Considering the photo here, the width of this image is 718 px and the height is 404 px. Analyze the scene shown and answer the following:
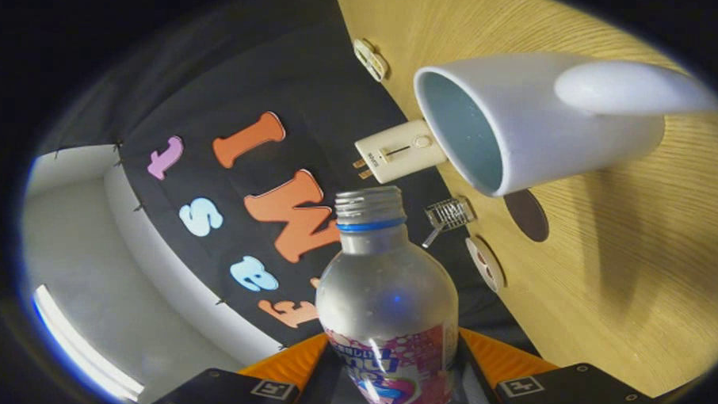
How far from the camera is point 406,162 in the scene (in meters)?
0.519

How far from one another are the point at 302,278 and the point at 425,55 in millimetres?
1048

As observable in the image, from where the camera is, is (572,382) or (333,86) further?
(333,86)

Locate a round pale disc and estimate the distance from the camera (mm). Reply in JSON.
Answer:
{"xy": [484, 261], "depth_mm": 579}

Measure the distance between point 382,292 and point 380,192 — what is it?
0.044 metres

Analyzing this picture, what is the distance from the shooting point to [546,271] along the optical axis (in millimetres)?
294

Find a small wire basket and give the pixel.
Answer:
(448, 215)

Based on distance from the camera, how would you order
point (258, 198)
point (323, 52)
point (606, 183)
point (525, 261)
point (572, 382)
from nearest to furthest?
1. point (572, 382)
2. point (606, 183)
3. point (525, 261)
4. point (323, 52)
5. point (258, 198)

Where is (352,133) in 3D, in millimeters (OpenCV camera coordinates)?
(-27, -261, 833)

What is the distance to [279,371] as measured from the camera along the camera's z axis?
83mm

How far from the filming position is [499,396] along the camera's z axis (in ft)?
0.168

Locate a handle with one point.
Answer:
[616, 87]

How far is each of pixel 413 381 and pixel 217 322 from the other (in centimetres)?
176.1

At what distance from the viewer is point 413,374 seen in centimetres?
8.8

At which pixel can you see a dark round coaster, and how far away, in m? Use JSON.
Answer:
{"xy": [528, 215], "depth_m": 0.280}

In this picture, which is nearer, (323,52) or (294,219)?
(323,52)

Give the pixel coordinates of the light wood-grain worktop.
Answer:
(635, 261)

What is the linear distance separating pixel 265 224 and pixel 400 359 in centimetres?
95.9

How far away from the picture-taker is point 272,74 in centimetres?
74.4

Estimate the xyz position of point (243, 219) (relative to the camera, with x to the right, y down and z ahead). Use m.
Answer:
(-0.458, 0.065, 0.958)

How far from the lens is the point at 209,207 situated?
0.936m

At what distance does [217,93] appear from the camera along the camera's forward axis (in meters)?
0.763
